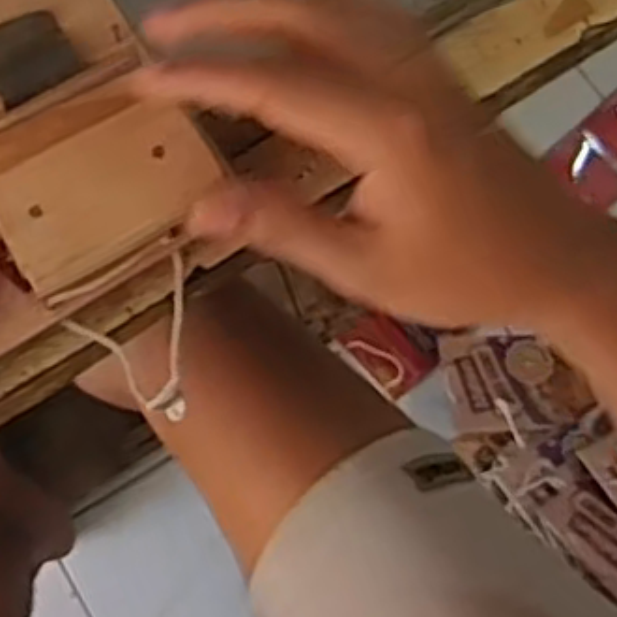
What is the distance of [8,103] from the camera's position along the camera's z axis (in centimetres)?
39.0

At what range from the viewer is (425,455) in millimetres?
632

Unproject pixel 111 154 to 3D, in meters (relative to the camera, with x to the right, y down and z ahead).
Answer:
(-0.071, -0.056, 0.388)

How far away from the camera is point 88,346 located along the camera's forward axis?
410 mm

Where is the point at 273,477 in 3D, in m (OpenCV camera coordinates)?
(-0.021, 0.097, 0.636)

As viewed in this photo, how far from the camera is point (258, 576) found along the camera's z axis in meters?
0.642

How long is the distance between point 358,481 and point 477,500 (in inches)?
2.77

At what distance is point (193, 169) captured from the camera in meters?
0.386

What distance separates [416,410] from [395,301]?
0.966 metres

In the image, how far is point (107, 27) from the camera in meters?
0.400

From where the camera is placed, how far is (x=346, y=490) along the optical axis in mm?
610

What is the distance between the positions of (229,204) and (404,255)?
0.062m

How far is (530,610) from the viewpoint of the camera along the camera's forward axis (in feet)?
1.925

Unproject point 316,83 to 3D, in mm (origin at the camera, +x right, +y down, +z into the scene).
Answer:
(3, -74, 360)

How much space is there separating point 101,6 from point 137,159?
6.4 cm

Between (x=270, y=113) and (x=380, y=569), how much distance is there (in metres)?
0.313

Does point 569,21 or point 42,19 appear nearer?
point 42,19

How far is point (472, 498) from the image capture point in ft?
2.059

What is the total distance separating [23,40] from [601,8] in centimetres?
24.4

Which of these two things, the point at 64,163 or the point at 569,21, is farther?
the point at 569,21
